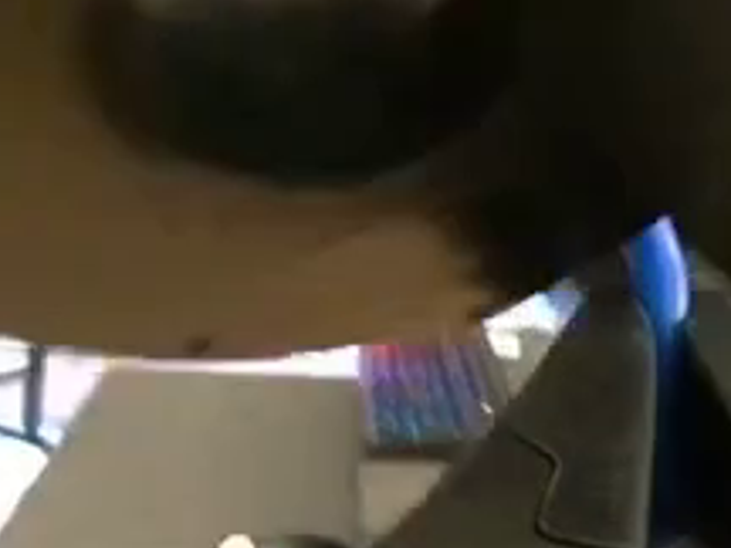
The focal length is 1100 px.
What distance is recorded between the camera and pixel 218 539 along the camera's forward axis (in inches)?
42.08

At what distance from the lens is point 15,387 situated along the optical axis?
3.417 m

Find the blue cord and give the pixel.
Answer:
[658,285]

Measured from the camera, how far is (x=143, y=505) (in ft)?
3.728

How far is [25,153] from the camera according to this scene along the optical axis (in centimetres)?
8.5

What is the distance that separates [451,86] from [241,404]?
4.316 ft

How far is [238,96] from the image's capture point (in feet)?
0.290

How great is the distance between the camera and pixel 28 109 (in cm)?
8.3

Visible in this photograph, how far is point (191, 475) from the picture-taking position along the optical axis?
120.1 centimetres

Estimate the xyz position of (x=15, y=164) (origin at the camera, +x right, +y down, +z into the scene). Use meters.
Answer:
(-0.025, -0.008, 0.085)

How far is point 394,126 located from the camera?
0.290ft

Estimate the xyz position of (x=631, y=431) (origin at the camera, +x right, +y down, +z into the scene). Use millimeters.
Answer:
(18, 11, 73)

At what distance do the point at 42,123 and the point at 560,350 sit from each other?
0.140ft
